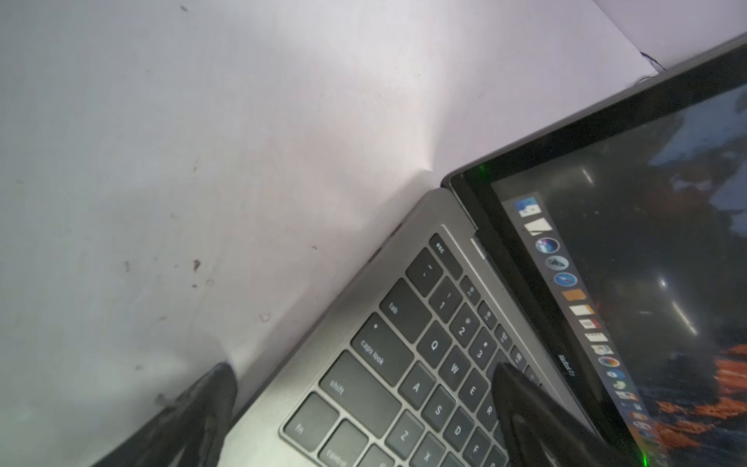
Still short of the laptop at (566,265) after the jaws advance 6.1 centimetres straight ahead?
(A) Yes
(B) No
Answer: B
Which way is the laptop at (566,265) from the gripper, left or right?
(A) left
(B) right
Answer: B
